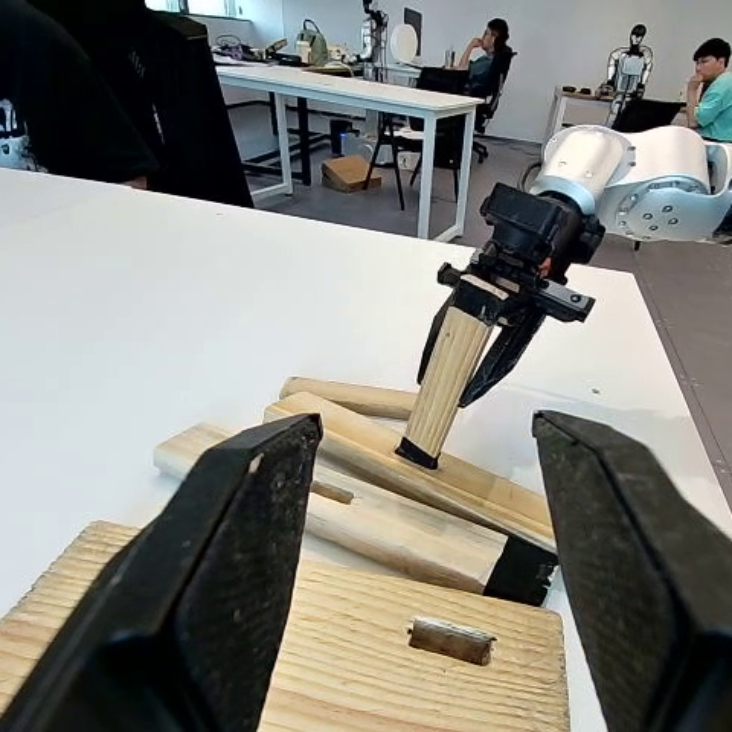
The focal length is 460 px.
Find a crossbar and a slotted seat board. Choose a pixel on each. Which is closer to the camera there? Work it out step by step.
Crossbar: pixel (446, 383), depth: about 26.4 cm
Slotted seat board: pixel (371, 677), depth: about 19.2 cm
Comparison: 19.2 < 26.4
Closer to the camera: slotted seat board
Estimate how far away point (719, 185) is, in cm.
29.5
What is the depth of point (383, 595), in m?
0.222
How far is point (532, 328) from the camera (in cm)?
28.2
